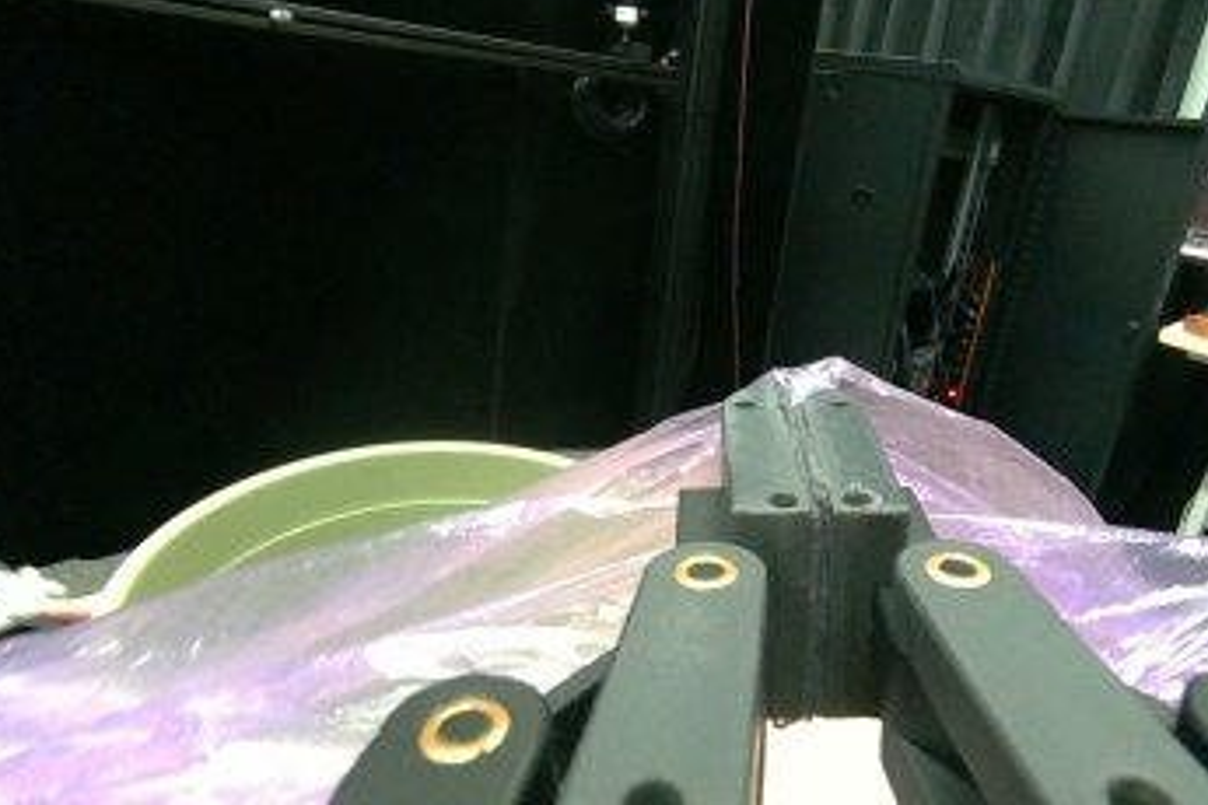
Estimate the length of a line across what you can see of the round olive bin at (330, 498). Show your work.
True size ≈ 16.7 cm
Opposite edges: (128, 556), (515, 448)
Apparent size = sqrt((515 - 128)^2 + (556 - 448)^2) = 402 px
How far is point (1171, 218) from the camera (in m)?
1.500
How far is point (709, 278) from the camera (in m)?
1.719
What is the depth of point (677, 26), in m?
1.509
